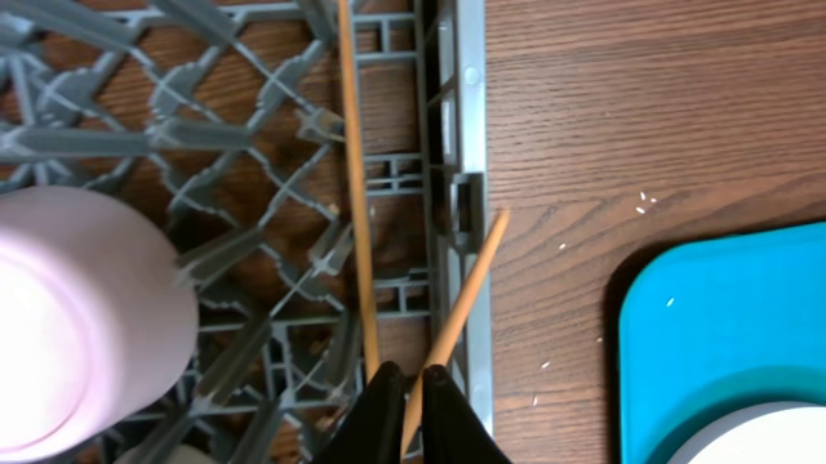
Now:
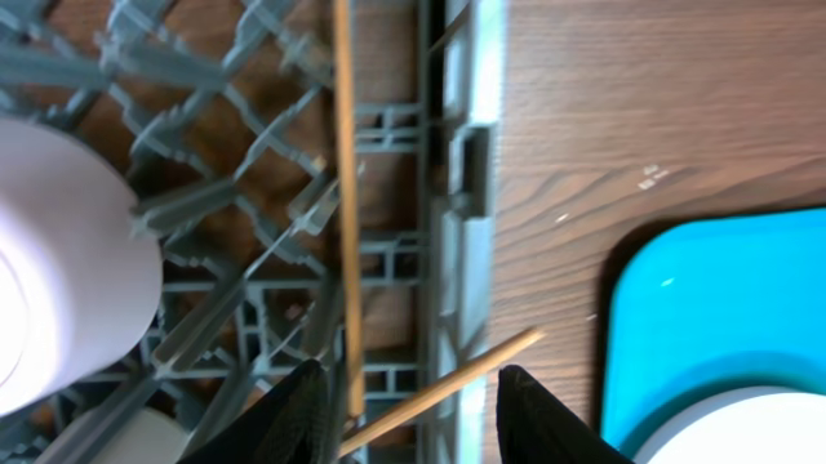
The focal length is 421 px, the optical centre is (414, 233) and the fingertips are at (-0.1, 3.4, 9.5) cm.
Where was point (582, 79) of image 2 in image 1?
[569, 117]
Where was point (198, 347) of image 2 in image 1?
[231, 383]
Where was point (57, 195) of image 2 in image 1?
[111, 252]
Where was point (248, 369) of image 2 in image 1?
[276, 403]
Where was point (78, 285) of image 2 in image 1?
[130, 331]
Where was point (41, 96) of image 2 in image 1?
[92, 165]
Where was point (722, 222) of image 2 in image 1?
[717, 242]
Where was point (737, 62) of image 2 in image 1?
[715, 91]
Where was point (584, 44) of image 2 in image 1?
[569, 86]
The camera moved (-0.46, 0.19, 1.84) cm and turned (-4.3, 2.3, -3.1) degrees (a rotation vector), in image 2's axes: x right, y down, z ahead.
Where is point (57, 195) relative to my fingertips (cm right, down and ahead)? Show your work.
Same point in image 1: (111, 252)
Lens distortion: small
With the camera's turn undone = (111, 252) rotated by (4.3, -2.3, 3.1) degrees = (85, 203)
Shift in x = 85 - 57 = 28 px
Pixels from centre = 85 - 414 = -329 px
Depth = (focal length · move right - pixels from centre · move ahead) / shift = (421 · (-0.46) - (-329) · 1.84) / 28 = (-193.66 - (-605.36)) / 28 = 411.7 / 28 = 14.7 cm
Right of the camera ≈ -12.7 cm
Down from the camera ≈ -1.3 cm
From the fingertips = (right, down, depth) - fingertips = (-12.7, -1.3, 14.7) - (-0.1, 3.4, 9.5) = (-12.6, -4.7, 5.2) cm
Is that point where the fingertips would close? no
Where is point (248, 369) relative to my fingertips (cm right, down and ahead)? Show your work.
Same point in image 1: (276, 403)
Lens distortion: small
With the camera's turn undone = (276, 403) rotated by (4.3, -2.3, 3.1) degrees = (253, 361)
Shift in y = 361 - 369 = -8 px, too small to triangulate
Estimated depth ≈ 22.6 cm
Right of the camera = (x - centre x) · depth / focal length = (248 - 414) · 22.6 / 421 = -8.9 cm
Down from the camera = (y - centre y) · depth / focal length = (369 - 233) · 22.6 / 421 = 7.3 cm
From the fingertips = (right, down, depth) - fingertips = (-8.9, 7.3, 22.6) - (-0.1, 3.4, 9.5) = (-8.8, 3.9, 13.1) cm
Is that point where the fingertips would close? no
